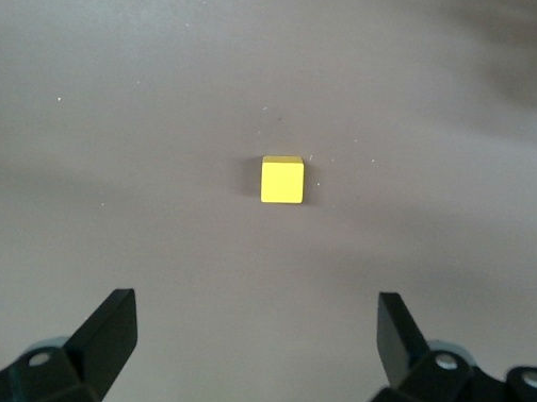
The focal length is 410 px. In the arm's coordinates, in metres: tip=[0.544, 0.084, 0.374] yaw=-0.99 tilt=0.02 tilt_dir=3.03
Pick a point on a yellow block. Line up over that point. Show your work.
Yellow block: at (281, 171)
Going straight down, the gripper lands at: (279, 167)
Offset right in the image: about 0.003 m
Offset up in the image: about -0.005 m
Image right, in the arm's axes = (cos(yaw), sin(yaw)) = (cos(-0.99), sin(-0.99)) = (0.549, -0.836)
Image up, in the arm's axes = (-sin(yaw), cos(yaw)) = (0.836, 0.549)
Move = offset right * image right + offset up * image up = 0.003 * (0.549, -0.836) + (-0.005) * (0.836, 0.549) = (-0.003, -0.005) m
New position = tip + move = (0.544, 0.084) + (-0.003, -0.005) = (0.541, 0.079) m
Distance to move = sqrt((-0.003)^2 + (-0.005)^2) = 0.006 m
Lined up to begin with (within 0.02 m)? 0.006 < 0.02, so yes
